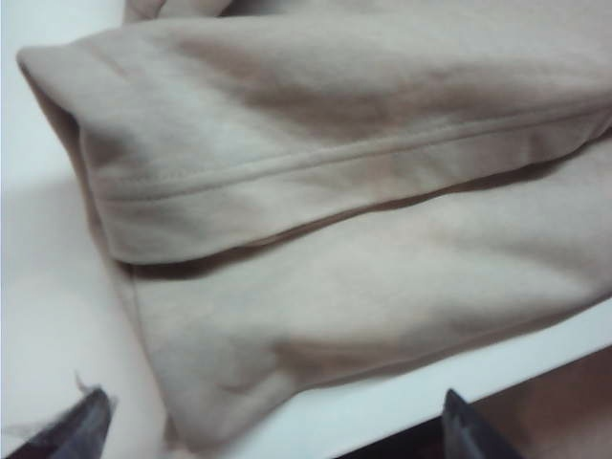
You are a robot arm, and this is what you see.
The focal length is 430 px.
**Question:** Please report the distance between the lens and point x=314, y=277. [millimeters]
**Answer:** It's roughly 145 millimeters from the lens.

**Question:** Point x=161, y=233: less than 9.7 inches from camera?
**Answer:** yes

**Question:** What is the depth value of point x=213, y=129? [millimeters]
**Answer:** Close to 125 millimeters.

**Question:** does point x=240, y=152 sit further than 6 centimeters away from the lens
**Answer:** yes

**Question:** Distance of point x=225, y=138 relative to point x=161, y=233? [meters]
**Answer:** Around 0.033 meters, point to point.

